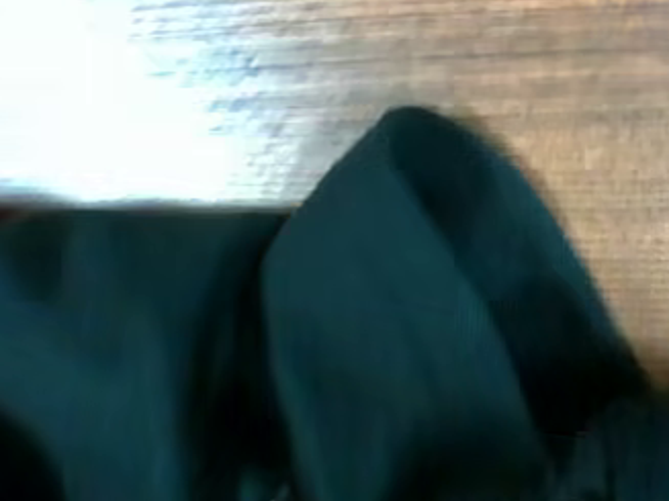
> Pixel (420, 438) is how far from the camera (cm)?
Close to 13.4 cm.
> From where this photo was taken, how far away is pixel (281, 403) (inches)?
Roughly 5.6 in.
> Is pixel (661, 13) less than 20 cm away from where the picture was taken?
Yep.
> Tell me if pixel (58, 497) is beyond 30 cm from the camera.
Nope.
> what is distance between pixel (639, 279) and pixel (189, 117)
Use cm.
About 9.7 cm, straight-line.
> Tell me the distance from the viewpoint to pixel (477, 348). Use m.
Depth: 0.129 m.
